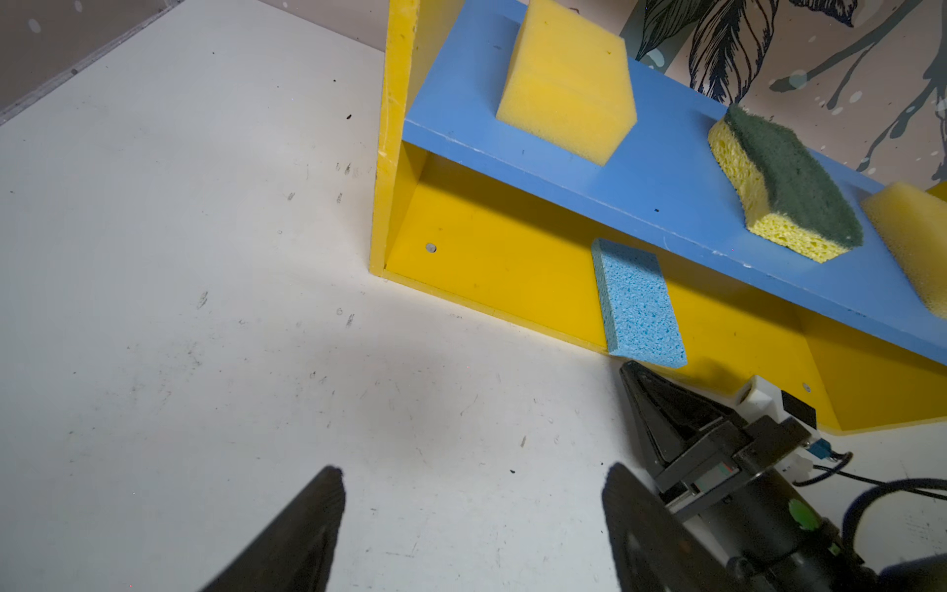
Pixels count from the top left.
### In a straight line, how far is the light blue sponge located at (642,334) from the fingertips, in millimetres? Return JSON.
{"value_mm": 264}

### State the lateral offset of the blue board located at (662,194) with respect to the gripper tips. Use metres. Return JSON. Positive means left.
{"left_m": -0.118}

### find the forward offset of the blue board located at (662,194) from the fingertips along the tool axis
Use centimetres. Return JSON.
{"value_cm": 14.7}

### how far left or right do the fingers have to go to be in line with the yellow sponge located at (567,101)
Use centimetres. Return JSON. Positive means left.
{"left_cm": -5.1}

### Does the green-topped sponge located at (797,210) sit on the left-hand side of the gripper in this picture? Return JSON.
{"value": false}

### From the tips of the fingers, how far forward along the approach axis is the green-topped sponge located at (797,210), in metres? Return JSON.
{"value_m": 0.135}

